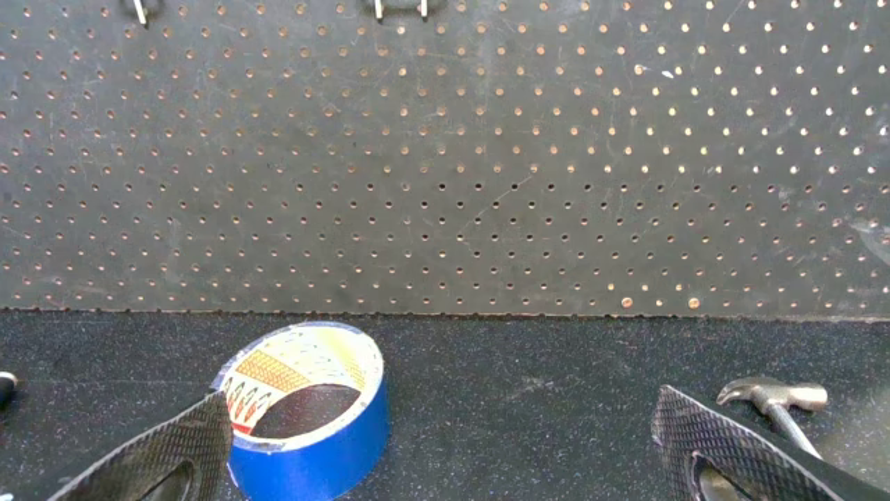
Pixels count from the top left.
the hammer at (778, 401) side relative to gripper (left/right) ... Right.
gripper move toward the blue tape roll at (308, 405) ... Left 8.8 centimeters, down 14.6 centimeters, forward 13.3 centimeters.
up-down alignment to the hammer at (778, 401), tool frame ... Down 13.1 centimeters.
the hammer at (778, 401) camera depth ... 27.0 centimeters.
